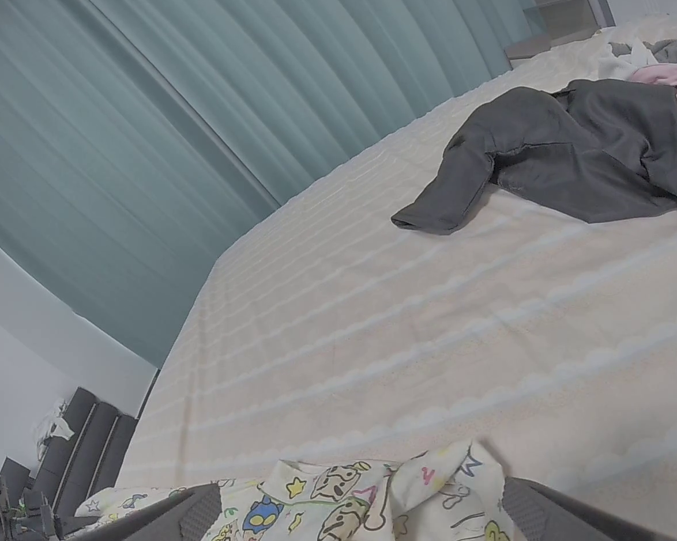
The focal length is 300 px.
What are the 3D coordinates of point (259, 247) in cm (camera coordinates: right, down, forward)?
(-26.9, -8.4, 102.9)

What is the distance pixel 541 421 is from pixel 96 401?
7.810 ft

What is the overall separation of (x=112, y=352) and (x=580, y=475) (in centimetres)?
254.3

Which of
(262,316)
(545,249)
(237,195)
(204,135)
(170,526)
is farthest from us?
(237,195)

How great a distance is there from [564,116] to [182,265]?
1849 mm

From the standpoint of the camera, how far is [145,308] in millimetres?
1835

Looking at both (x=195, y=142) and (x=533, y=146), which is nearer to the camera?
(x=533, y=146)

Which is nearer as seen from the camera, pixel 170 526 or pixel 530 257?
pixel 170 526

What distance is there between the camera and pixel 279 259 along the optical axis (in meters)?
0.791

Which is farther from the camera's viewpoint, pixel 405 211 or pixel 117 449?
pixel 117 449

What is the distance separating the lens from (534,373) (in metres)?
0.200

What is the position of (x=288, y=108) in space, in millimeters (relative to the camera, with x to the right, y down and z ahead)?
(-225, -731, 1291)

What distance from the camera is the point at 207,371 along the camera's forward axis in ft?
1.911

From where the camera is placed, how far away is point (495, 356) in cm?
23.4

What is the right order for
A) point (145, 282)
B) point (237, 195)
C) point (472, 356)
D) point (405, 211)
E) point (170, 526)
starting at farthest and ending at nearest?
point (145, 282)
point (237, 195)
point (405, 211)
point (472, 356)
point (170, 526)

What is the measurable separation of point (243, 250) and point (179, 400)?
676 millimetres

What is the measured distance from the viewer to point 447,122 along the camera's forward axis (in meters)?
0.815

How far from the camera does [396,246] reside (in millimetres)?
474

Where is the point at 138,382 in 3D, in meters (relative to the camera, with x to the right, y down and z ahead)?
(-1.517, 0.761, 1.888)

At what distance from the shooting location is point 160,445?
49.8 centimetres

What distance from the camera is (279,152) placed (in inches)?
54.84

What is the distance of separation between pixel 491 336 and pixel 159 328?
2.213m

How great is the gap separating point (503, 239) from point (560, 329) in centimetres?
15.1
